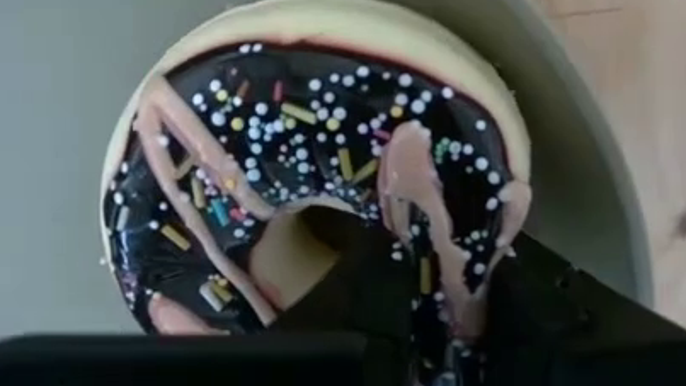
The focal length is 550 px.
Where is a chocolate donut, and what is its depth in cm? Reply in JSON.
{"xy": [319, 101], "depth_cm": 7.9}
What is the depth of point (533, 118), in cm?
10.3
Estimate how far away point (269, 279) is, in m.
0.09
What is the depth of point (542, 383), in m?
0.06
